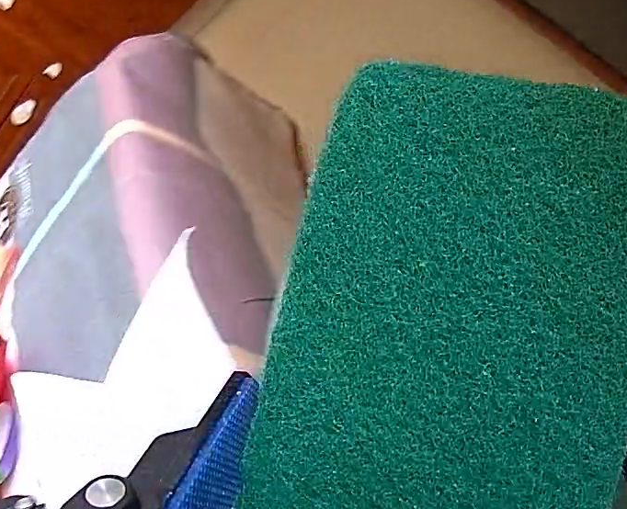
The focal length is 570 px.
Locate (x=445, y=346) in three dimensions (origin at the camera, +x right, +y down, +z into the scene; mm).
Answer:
(21, 15, 87)

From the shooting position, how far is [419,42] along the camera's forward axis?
92.2 cm

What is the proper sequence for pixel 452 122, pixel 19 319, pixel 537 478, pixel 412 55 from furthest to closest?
pixel 412 55
pixel 19 319
pixel 452 122
pixel 537 478

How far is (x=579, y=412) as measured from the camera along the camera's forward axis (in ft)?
0.253

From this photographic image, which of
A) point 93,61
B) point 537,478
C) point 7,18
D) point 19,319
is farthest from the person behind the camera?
point 93,61

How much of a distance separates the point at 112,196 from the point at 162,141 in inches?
2.74

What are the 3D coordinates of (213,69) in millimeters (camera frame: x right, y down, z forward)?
(-116, -200, 597)

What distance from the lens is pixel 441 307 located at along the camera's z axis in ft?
0.292

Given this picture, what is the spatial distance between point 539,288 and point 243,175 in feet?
1.419

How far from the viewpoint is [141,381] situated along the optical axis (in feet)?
0.928

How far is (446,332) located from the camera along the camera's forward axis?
88 millimetres

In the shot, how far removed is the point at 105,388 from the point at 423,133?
0.263m

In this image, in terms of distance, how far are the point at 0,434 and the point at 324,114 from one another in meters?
0.794

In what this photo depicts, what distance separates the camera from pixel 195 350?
280mm

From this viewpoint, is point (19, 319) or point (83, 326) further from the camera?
point (19, 319)

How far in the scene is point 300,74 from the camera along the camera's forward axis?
1.087m

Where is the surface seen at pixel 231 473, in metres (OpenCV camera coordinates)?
(-0.017, 0.040, 0.100)

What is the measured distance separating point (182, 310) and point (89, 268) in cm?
9.9

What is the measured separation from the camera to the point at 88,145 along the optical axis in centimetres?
42.8

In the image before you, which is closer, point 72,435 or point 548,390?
point 548,390

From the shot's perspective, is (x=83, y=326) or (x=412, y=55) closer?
(x=83, y=326)

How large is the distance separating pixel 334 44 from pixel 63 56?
75.6 cm

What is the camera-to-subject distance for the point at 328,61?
1049 millimetres
